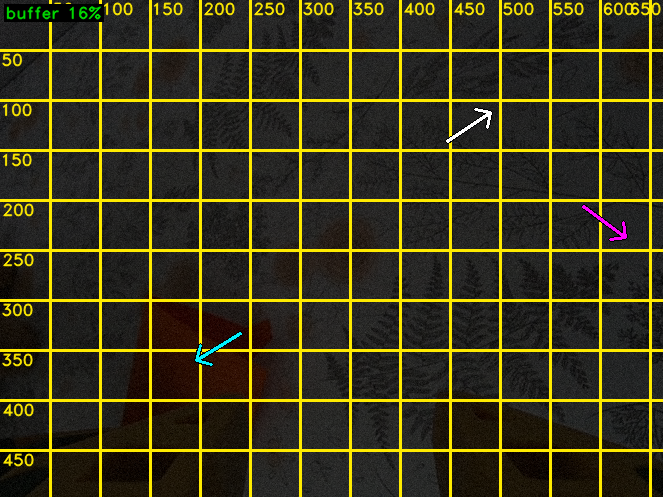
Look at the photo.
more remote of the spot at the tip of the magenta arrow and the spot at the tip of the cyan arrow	spot at the tip of the cyan arrow
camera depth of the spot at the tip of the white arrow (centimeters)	23.9
